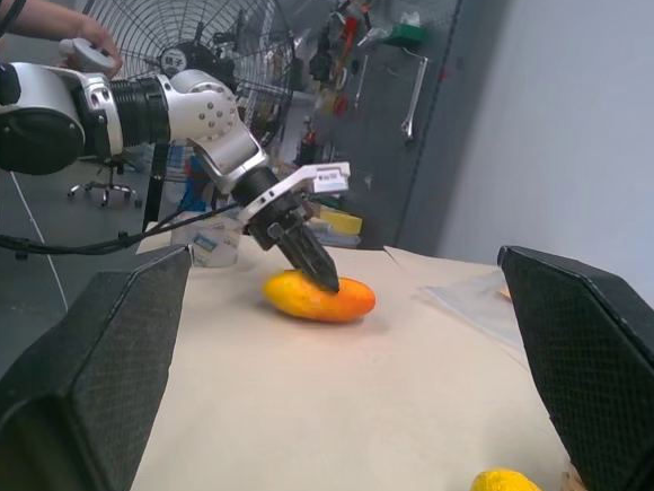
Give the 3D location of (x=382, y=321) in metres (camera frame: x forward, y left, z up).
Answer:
(0.488, -0.060, -0.082)

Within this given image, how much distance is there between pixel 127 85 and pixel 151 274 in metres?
0.34

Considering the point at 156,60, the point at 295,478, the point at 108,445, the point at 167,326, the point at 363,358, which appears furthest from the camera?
the point at 156,60

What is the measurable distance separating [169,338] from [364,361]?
12.97 inches

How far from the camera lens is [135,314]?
0.07m

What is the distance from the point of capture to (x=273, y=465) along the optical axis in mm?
258

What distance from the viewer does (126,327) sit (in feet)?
0.22

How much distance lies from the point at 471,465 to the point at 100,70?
0.45 m

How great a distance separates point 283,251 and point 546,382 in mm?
356

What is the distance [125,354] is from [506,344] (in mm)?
496

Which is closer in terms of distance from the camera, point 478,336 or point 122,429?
point 122,429

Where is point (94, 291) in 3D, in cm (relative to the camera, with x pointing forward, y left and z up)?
(6.8, 3.6, -0.7)

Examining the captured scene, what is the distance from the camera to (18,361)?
5.6cm

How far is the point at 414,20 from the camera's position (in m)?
1.30

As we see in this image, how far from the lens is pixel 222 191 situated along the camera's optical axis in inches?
17.06

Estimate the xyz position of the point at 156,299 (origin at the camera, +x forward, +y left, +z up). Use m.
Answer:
(0.079, 0.031, -0.010)

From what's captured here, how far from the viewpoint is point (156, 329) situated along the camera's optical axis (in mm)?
78

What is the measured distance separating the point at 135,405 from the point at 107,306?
0.056 feet

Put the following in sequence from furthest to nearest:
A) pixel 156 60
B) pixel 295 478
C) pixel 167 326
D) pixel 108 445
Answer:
1. pixel 156 60
2. pixel 295 478
3. pixel 167 326
4. pixel 108 445

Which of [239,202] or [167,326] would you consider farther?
[239,202]

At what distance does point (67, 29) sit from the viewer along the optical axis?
0.65m

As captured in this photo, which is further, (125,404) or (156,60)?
(156,60)

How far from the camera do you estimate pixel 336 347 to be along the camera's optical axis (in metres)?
0.41
